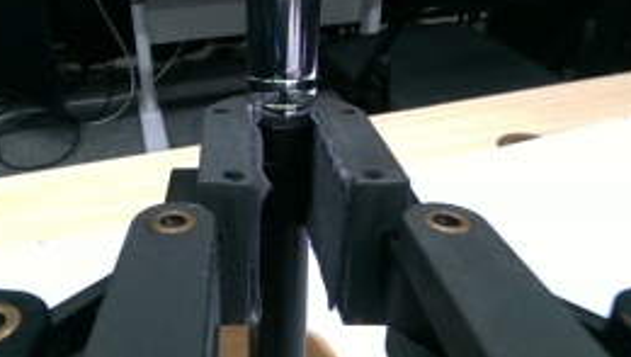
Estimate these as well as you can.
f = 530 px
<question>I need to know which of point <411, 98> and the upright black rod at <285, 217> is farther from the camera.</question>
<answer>It's point <411, 98>.</answer>
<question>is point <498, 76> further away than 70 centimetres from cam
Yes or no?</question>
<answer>Yes.</answer>
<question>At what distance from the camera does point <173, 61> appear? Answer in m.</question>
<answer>2.004 metres from the camera.</answer>
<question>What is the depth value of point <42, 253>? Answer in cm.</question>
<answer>I'd say 26.1 centimetres.</answer>
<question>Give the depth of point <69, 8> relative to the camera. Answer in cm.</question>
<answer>Close to 158.9 centimetres.</answer>
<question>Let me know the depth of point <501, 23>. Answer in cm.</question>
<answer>109.6 centimetres.</answer>
